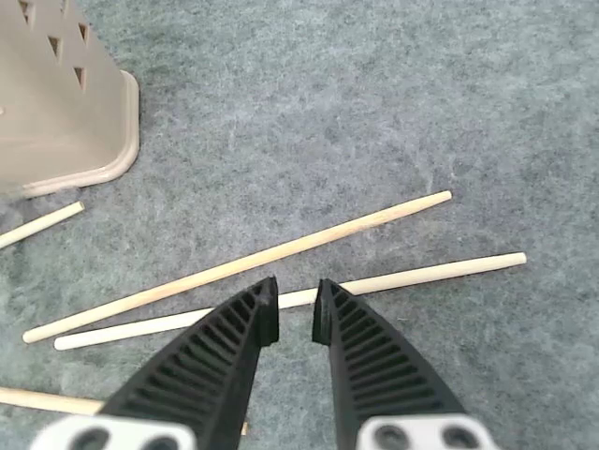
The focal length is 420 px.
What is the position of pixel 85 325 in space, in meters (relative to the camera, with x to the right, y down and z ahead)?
(-0.096, 0.042, 0.181)

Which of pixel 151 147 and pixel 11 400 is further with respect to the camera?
pixel 151 147

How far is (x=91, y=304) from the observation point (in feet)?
0.606

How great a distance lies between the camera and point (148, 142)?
0.713 feet

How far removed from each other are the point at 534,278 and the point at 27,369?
0.687ft

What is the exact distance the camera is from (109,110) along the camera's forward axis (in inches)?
7.87

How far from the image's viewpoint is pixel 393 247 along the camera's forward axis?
0.583 feet

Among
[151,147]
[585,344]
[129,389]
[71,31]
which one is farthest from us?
[151,147]

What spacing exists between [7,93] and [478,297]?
7.57 inches

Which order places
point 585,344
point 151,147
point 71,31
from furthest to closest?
point 151,147 → point 71,31 → point 585,344

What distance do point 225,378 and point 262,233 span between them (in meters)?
0.102

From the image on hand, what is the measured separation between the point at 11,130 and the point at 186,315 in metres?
0.102

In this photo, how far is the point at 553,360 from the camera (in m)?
0.153

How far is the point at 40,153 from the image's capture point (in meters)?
0.187

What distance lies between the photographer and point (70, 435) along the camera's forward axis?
0.069 metres

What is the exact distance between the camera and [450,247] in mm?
175

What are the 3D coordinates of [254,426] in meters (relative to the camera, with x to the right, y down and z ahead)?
(-0.021, 0.074, 0.157)

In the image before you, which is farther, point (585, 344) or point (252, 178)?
point (252, 178)

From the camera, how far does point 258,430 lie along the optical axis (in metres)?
0.156

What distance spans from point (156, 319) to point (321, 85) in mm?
137

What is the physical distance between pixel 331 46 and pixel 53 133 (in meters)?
0.141

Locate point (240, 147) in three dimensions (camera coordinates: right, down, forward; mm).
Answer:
(-35, -39, 209)

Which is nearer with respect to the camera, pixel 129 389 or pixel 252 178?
pixel 129 389
